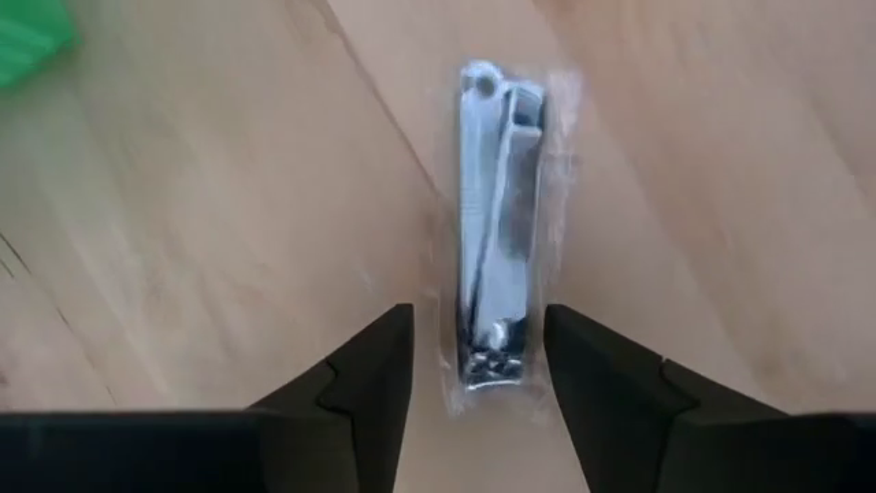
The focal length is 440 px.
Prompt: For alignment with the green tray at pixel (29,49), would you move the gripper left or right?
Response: left

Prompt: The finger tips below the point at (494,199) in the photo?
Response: Yes

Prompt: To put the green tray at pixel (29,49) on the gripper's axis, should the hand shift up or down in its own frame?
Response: Up

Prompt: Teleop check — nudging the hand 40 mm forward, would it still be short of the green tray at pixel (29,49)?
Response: No

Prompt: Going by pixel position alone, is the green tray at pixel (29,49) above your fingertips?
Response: Yes

